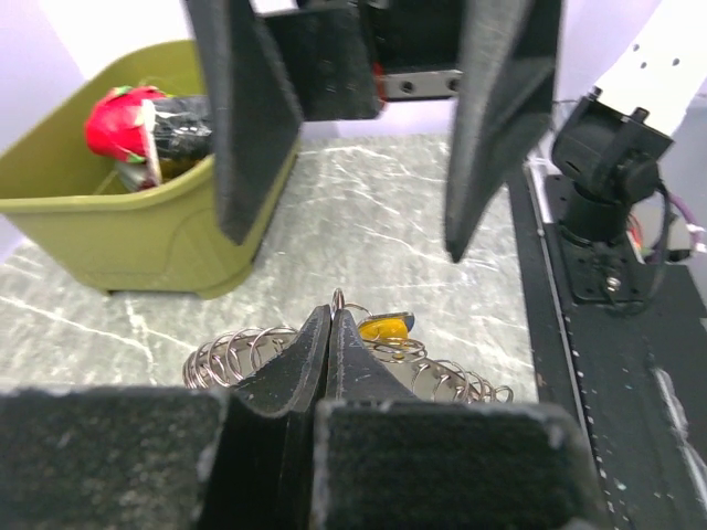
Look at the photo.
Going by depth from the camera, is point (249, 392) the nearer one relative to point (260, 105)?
yes

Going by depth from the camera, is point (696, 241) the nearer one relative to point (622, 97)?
no

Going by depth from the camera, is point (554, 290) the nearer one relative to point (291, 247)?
yes

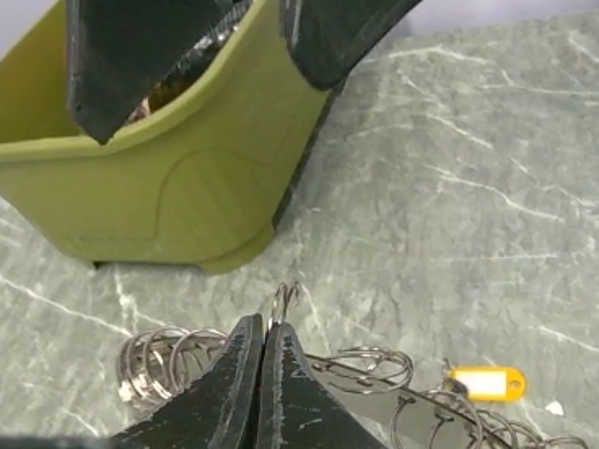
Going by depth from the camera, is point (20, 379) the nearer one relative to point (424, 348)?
no

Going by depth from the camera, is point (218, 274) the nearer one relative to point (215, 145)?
no

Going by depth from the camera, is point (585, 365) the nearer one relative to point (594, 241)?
yes

